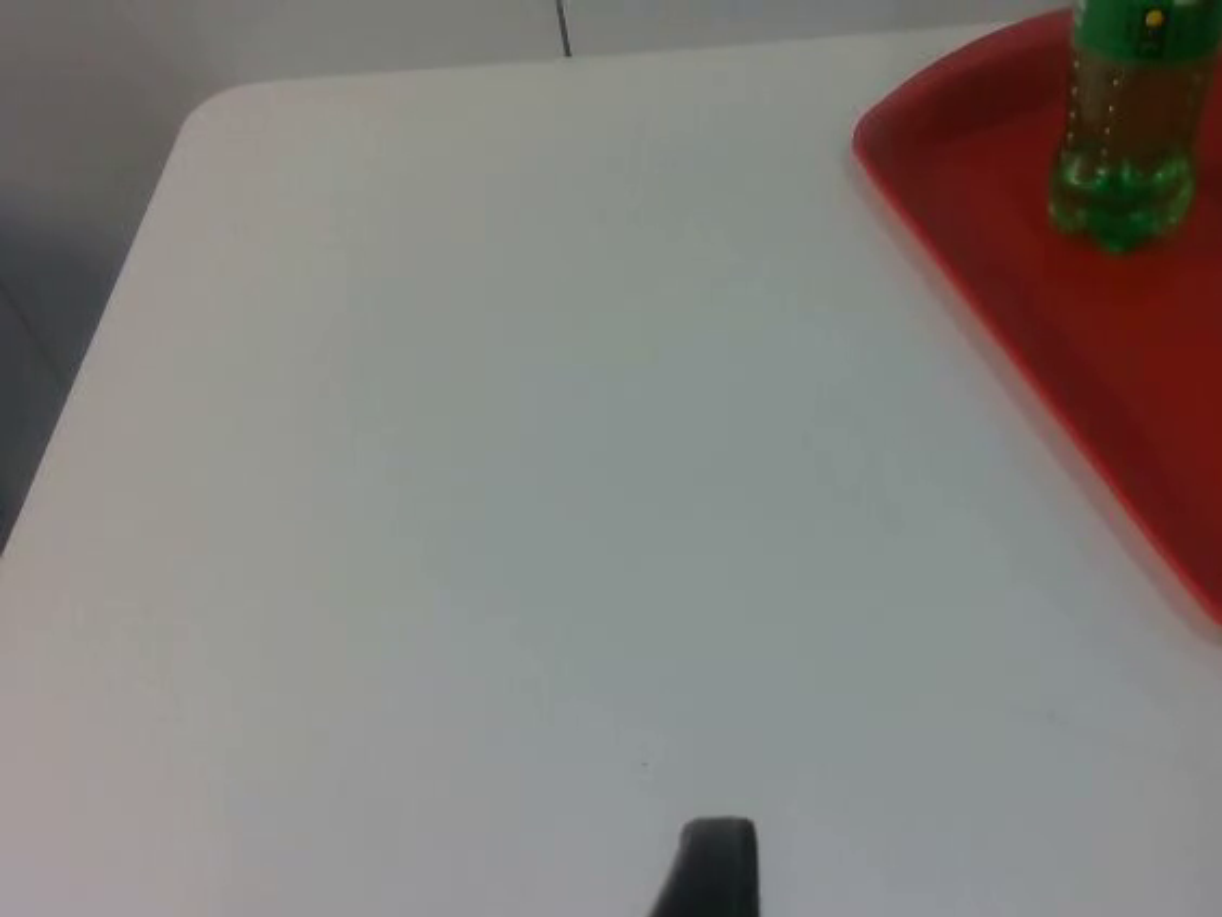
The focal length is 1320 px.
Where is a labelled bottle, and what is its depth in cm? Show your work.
Position in the image: (1127, 131)
Opposite edges: (1067, 111), (1196, 130)
Size in the image = sqrt((1196 - 1067)^2 + (130 - 111)^2) = 130 px
Real size ≈ 5.3 cm
Distance from the camera = focal length * real size / size in the image = 1320 * 5.3 / 130 = 53.8 cm
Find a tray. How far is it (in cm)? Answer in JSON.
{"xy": [1171, 415], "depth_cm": 53.2}
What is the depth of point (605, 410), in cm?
56.2
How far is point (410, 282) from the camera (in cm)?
62.8
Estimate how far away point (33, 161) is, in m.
0.785
